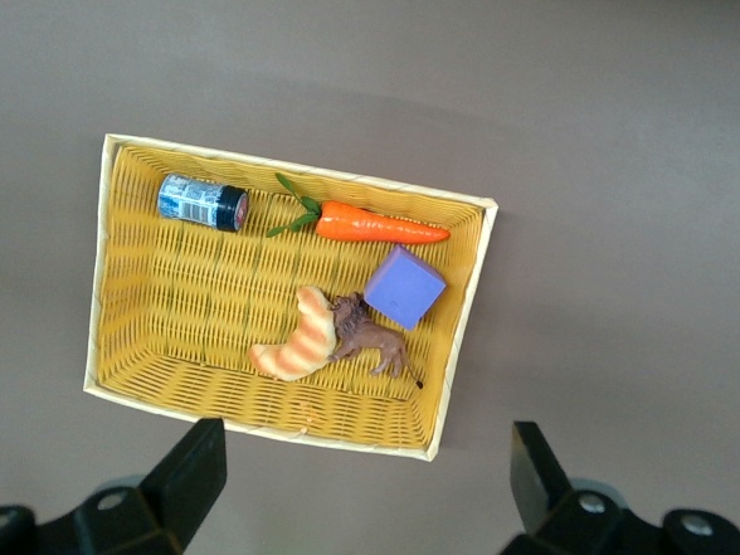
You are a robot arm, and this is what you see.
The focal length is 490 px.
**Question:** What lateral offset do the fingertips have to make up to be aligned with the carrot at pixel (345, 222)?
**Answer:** left: 0.050 metres

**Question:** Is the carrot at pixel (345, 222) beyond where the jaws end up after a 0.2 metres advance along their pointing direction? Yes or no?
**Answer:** yes

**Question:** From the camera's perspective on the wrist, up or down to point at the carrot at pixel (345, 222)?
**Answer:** up

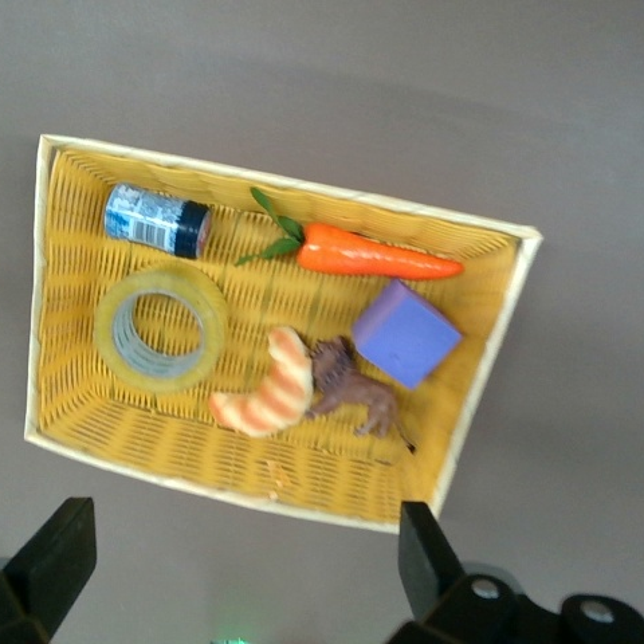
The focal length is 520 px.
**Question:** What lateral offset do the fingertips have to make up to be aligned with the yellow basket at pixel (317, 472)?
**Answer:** right: 0.044 metres

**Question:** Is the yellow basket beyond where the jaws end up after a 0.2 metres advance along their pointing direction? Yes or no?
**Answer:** yes

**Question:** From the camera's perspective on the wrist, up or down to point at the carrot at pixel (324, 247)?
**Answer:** up

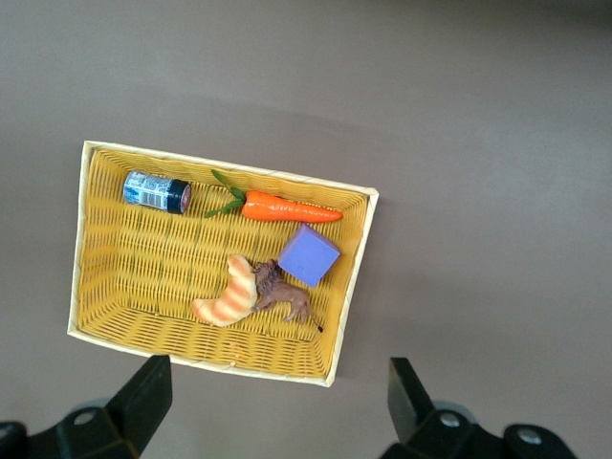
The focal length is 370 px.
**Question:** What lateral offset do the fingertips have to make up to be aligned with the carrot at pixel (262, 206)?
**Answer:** left: 0.051 metres

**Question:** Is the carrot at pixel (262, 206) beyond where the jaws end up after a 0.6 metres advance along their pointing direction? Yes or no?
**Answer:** no

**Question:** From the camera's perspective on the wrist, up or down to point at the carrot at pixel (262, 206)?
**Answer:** up

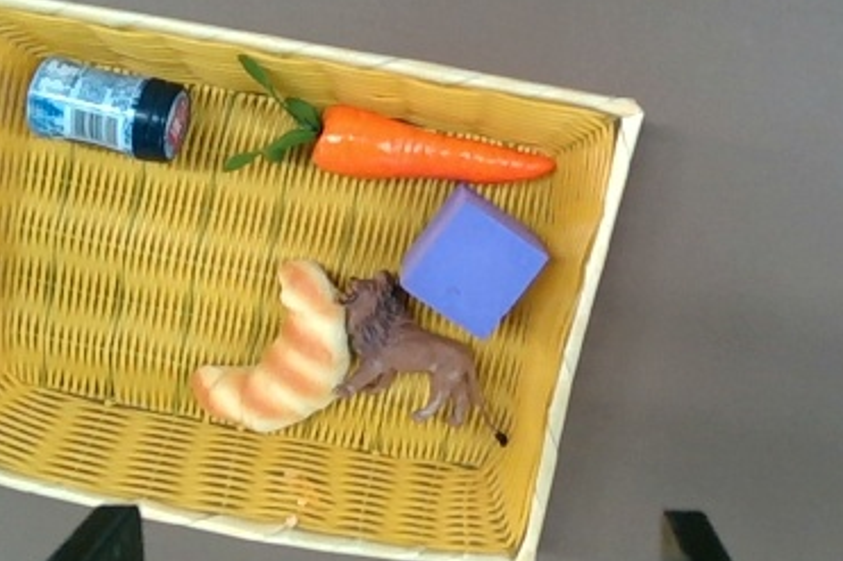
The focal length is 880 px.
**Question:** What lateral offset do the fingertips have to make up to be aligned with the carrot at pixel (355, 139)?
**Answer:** left: 0.052 metres

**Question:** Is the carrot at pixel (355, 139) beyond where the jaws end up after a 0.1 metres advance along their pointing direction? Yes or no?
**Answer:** yes

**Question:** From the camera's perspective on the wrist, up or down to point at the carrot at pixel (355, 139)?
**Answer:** up

